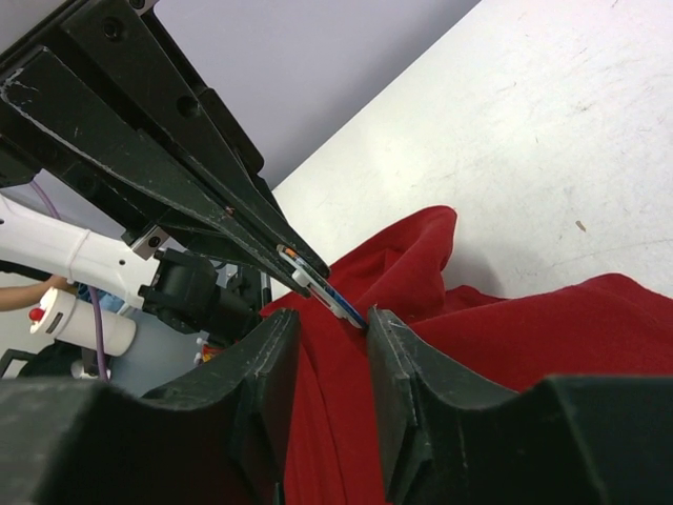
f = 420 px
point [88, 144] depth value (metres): 0.142
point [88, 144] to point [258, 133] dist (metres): 0.593
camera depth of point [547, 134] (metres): 0.390
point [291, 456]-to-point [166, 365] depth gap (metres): 0.273
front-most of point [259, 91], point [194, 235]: point [194, 235]
